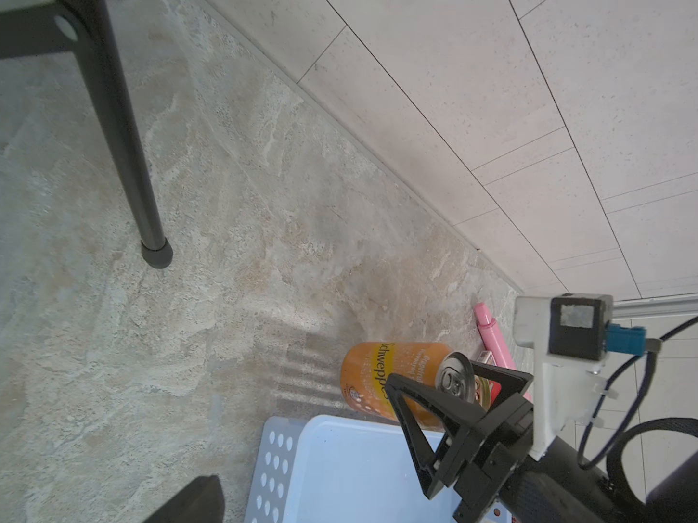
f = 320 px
- Approach-axis distance from fingertips to the orange can, please.
- 14.1 cm forward.
- On which side, left or right, of the fingers is the orange can?
- Right, that's it.
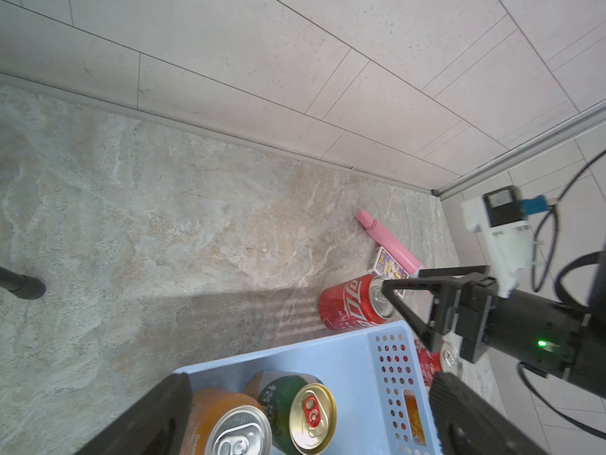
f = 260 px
- Approach-axis distance from fingertips to the orange can at (x=228, y=426), please.
- 5.2 cm forward.
- On which side, left or right, of the fingers is the pink tube?
- Right, that's it.
